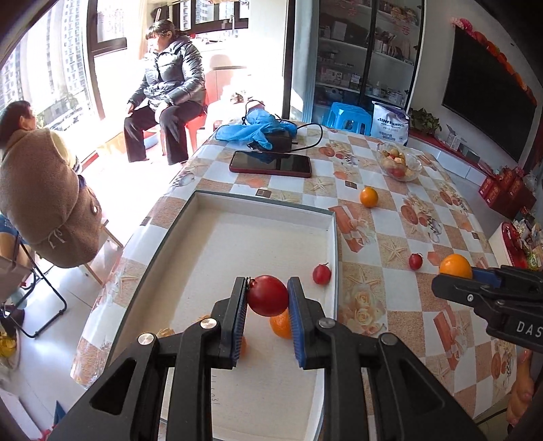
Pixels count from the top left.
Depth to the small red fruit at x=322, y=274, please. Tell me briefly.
The small red fruit at x=322, y=274 sits about 229 mm away.
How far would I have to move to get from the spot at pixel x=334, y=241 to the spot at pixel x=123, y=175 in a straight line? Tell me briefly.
~1664 mm
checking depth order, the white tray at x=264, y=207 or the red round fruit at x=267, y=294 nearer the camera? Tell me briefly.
The red round fruit, I think.
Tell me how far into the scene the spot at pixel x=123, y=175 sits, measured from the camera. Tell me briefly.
Looks like 1306 mm.
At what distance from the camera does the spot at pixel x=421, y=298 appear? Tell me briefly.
Depth: 224 mm.
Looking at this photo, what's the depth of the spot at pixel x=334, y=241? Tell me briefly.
The camera is 247 mm from the spot at pixel x=334, y=241.
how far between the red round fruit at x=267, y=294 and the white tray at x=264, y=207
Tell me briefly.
About 199 mm, straight-line.
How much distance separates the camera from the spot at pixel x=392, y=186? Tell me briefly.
391 mm from the camera.
